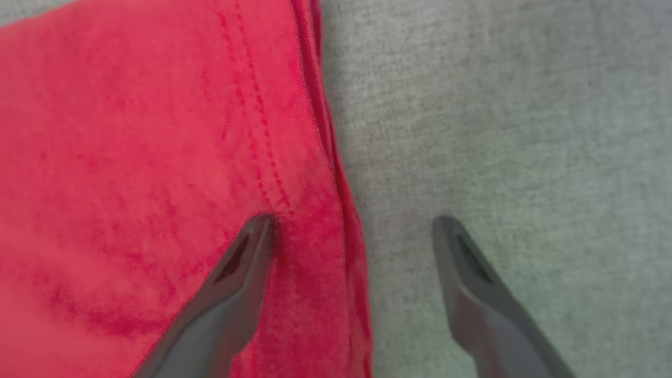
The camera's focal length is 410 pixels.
Report the depth value at the hem seen at 315,159. Use inches. Reply in plain English. Answer: The hem seen at 315,159 is at a depth of 3.8 inches.
How far apart are the point at 407,31 and the point at 27,179 in real space, point to point? Use inches. Reply in plain English. Answer: The estimated distance from the point at 27,179 to the point at 407,31 is 4.2 inches.
Is the point at 183,241 nearer than 9.6 inches to the camera or not? Return a boolean. Answer: true
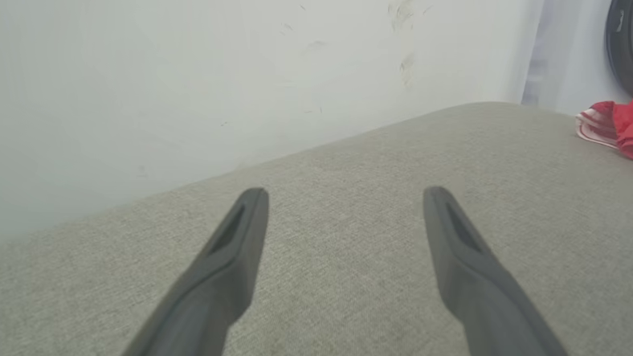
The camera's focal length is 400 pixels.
Report the depth value at the point at 416,298. Use inches. Reply in plain English. Answer: The point at 416,298 is at a depth of 7.7 inches.
How far apart are the grey cushion seen at 346,280 and the white wall seen at 169,39 in real space, point to point? Use inches. Reply in plain English. Answer: The estimated distance from the white wall seen at 169,39 to the grey cushion seen at 346,280 is 15.0 inches.
Is the point at 334,349 nearer than 4.5 inches to the camera or not? Return a boolean. Answer: false
